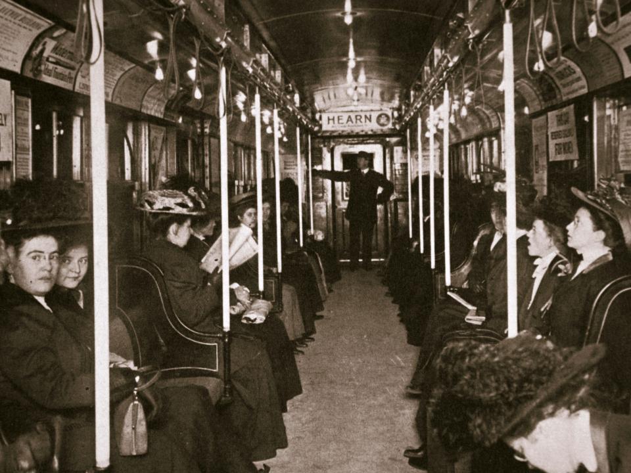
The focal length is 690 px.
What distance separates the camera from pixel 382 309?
815cm

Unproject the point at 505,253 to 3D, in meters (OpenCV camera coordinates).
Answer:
(1.23, 0.11, 4.46)

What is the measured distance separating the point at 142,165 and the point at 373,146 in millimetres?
7070

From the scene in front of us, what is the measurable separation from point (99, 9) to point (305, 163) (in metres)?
10.8

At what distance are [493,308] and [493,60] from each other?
405 centimetres

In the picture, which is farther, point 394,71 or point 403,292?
point 394,71

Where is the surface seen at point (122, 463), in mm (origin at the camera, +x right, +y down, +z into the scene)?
(-672, 791, 2395)

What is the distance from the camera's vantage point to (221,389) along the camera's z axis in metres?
3.59

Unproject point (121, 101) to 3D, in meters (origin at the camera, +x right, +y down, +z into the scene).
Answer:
(-1.69, -1.18, 5.98)

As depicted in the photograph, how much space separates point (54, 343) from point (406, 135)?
35.4 feet

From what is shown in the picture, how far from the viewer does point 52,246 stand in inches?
107

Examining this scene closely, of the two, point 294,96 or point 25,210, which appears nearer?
point 25,210

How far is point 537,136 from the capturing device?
7.49m

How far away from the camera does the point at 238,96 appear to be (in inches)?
354

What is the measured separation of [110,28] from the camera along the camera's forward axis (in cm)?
507

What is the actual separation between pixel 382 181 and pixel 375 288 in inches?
91.3

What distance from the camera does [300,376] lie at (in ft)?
17.7

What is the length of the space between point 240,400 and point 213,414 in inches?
26.9

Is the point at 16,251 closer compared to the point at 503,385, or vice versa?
the point at 503,385

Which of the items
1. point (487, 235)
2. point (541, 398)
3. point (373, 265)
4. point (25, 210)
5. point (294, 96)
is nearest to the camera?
point (541, 398)

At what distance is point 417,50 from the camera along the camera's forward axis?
830cm

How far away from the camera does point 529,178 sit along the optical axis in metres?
7.77

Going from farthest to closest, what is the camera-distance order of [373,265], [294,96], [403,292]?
[373,265] → [294,96] → [403,292]
